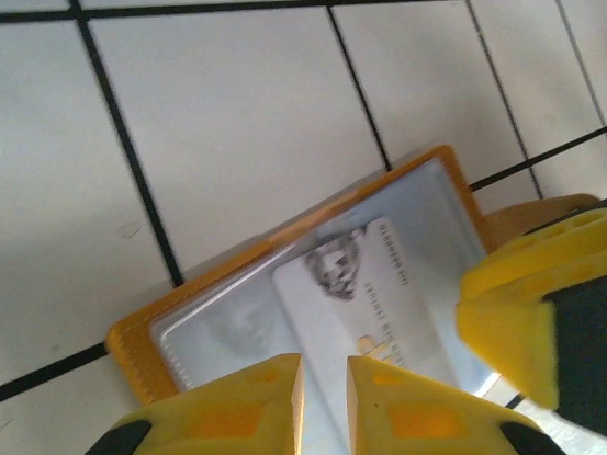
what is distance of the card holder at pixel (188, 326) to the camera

~0.129 metres

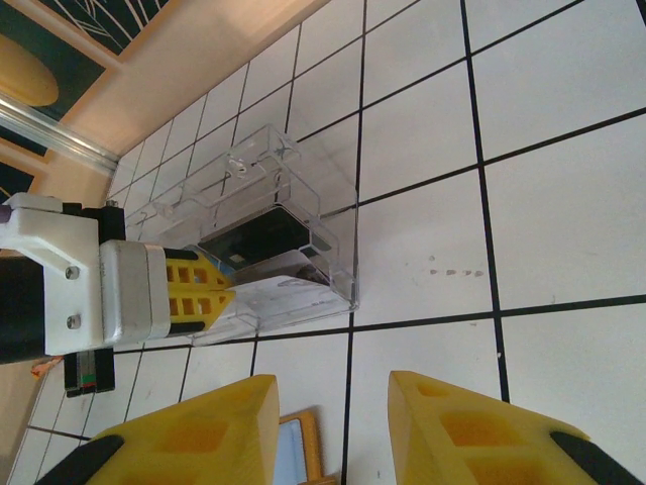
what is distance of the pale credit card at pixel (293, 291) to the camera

~0.293 metres

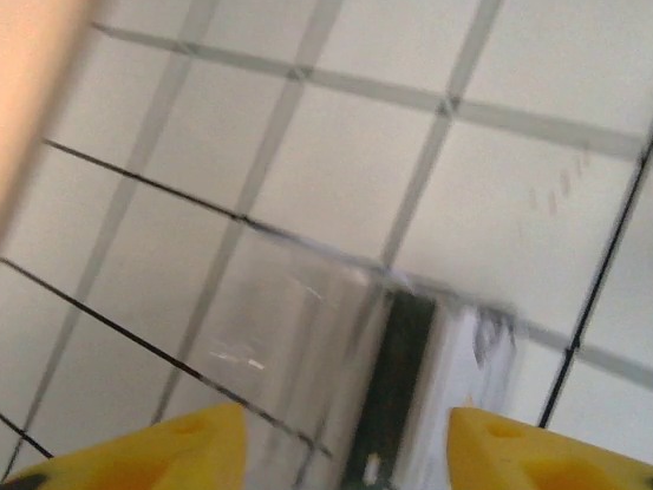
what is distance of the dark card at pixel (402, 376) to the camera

~0.181 metres

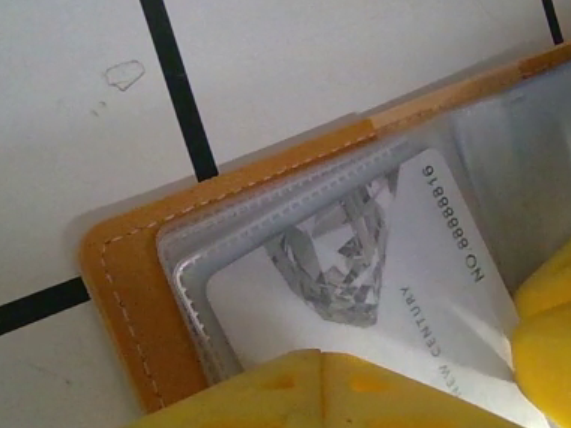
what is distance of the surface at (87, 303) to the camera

~0.091 metres

